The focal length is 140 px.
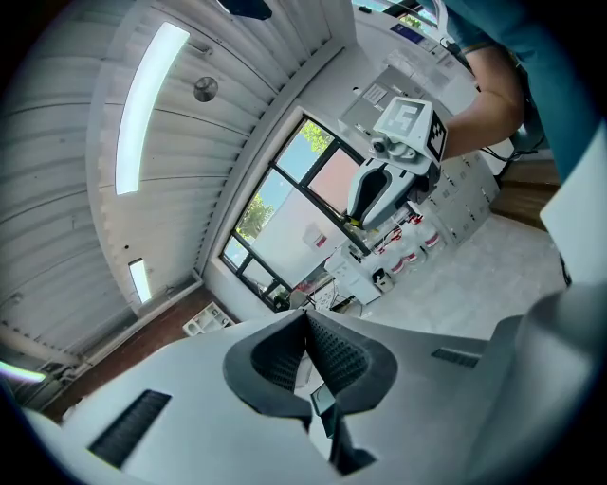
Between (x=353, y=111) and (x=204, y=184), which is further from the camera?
(x=204, y=184)

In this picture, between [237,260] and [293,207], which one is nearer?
[293,207]

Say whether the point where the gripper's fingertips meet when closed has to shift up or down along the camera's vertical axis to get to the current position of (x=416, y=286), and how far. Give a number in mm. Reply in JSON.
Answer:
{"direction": "down", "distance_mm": 617}

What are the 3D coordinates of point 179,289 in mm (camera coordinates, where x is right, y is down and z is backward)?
(-3757, 1512, -3287)

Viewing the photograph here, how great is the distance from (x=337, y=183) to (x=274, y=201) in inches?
52.51

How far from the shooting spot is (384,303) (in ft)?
6.32

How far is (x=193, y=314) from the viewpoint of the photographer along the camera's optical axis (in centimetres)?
329.1

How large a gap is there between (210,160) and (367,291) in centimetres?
332.5

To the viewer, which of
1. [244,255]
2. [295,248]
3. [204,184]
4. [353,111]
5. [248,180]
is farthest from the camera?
[244,255]

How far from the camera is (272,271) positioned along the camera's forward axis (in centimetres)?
356.9

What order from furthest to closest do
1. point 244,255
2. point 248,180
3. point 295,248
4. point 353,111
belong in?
1. point 244,255
2. point 295,248
3. point 248,180
4. point 353,111

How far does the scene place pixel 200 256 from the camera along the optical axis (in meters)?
3.51

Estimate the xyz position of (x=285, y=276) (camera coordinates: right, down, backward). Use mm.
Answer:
(-514, 953, -3532)

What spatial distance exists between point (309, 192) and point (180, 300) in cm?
473.7

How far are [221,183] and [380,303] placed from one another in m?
3.60

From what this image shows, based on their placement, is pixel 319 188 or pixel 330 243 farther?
pixel 319 188

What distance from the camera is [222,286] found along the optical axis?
150.36 inches

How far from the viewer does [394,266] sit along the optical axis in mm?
1987

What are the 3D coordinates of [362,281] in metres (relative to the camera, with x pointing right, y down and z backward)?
(0.902, 0.690, -2.136)

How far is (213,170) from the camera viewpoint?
209.0cm

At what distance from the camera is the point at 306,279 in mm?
3428

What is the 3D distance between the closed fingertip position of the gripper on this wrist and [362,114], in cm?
202.1

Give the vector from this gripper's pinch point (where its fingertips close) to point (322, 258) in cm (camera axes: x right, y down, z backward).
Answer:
(27.0, 26.9, -222.5)

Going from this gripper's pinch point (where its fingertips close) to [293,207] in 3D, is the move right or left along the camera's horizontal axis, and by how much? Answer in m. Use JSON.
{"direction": "left", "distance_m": 0.267}

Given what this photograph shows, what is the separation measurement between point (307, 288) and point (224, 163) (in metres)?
3.29

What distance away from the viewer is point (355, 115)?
4.312 feet

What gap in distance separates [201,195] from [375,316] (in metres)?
3.59
